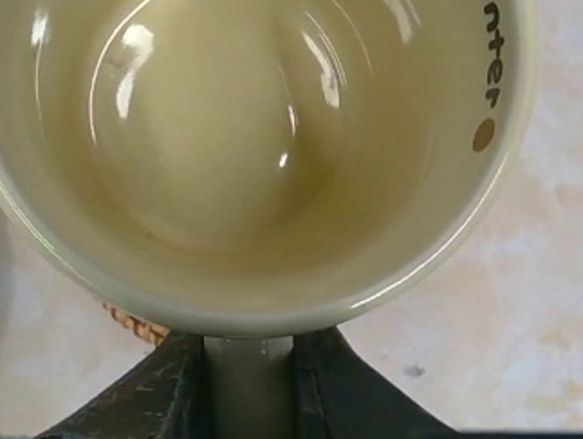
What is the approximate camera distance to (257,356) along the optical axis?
10.8 centimetres

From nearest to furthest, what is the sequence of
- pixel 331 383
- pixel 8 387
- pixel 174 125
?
pixel 331 383, pixel 174 125, pixel 8 387

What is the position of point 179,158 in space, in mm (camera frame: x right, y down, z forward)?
(-20, -11, 125)

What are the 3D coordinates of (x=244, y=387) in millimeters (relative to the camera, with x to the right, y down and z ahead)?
(-7, 25, 107)

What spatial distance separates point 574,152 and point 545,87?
27mm

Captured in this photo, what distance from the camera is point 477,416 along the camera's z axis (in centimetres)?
23.9

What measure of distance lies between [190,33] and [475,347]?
159mm

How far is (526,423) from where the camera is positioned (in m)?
0.241

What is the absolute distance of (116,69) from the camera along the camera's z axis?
0.127 meters

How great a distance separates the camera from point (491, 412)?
240 millimetres

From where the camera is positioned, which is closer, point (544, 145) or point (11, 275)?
point (11, 275)

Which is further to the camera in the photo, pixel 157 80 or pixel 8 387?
pixel 8 387

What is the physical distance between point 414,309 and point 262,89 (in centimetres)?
13.2

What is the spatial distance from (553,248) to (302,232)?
155 millimetres

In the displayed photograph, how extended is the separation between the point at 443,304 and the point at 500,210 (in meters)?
0.041

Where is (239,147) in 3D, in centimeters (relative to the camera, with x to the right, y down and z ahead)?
(-1.0, -1.3, 12.8)

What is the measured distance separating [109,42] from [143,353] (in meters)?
0.124

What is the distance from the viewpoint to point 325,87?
0.438 ft

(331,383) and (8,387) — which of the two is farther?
(8,387)

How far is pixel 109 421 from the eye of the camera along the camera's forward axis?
0.267 ft

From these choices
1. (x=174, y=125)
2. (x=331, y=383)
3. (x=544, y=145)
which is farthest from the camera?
(x=544, y=145)

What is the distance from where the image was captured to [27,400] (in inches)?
8.57

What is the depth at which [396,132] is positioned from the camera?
0.122 meters
